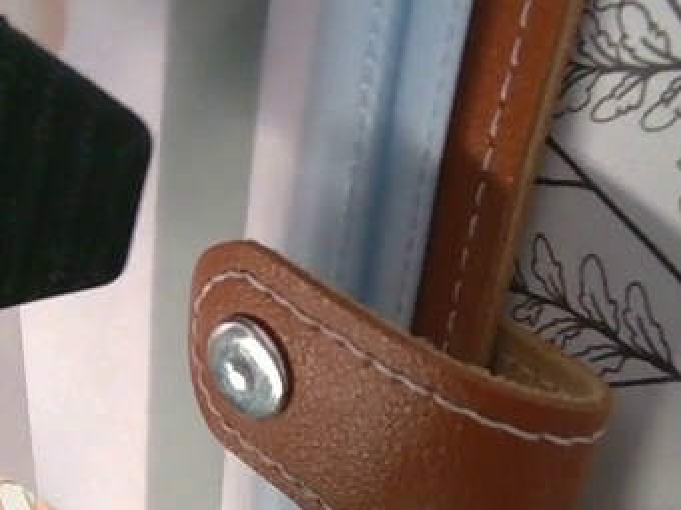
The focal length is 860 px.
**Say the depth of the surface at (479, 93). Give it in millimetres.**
Looks like 74 mm.

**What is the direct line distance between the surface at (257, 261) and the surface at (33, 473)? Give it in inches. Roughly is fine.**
Around 3 in, point to point.

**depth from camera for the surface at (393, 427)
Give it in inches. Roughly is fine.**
Maybe 3 in.

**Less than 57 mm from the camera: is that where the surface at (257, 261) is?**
No.

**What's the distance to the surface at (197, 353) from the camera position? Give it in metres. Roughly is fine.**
0.08 m or so.

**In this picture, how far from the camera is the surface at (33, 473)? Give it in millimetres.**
126 mm.

